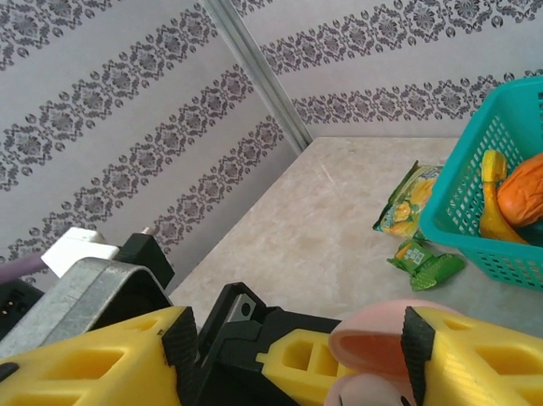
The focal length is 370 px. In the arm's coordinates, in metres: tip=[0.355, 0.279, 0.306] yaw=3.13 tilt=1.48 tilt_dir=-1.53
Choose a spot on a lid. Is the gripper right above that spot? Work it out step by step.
Lid: pixel (373, 342)
Where the gripper would land: (350, 381)
Offset right in the picture ≈ 0.012 m
Offset up in the picture ≈ 0.004 m
Picture right, in the arm's axes = (cos(yaw), sin(yaw)) = (cos(3.13), sin(3.13)) = (-1.000, 0.012)
Picture up, in the arm's axes = (-sin(yaw), cos(yaw)) = (-0.012, -1.000)
Move = offset right · picture right + offset up · picture up = 0.012 · (-1.000, 0.012) + 0.004 · (-0.012, -1.000) = (-0.012, -0.004) m
Target = tip + move = (0.355, 0.279) + (-0.012, -0.004) = (0.343, 0.275) m
Distance to move = √((-0.012)² + (-0.004)²) = 0.013 m
Lined up (within 0.02 m)? 0.013 < 0.02, so yes
